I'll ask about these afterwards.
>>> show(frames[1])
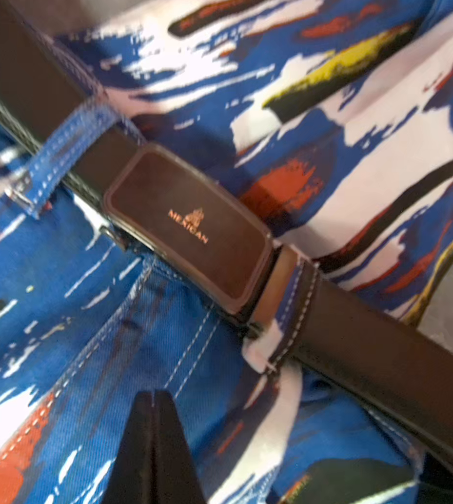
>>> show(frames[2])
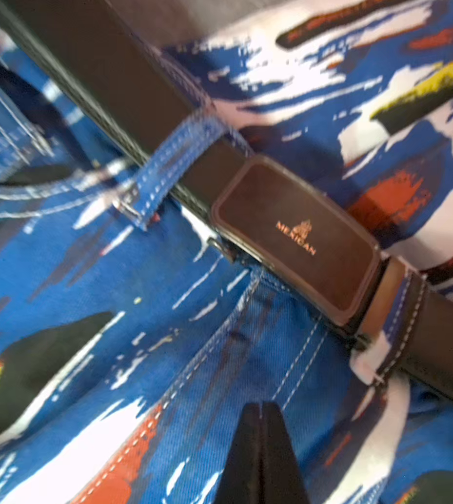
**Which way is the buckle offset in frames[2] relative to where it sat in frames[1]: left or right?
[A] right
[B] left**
[A]

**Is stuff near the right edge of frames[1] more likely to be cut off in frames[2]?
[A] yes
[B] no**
[A]

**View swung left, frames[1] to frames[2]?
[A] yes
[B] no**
[A]

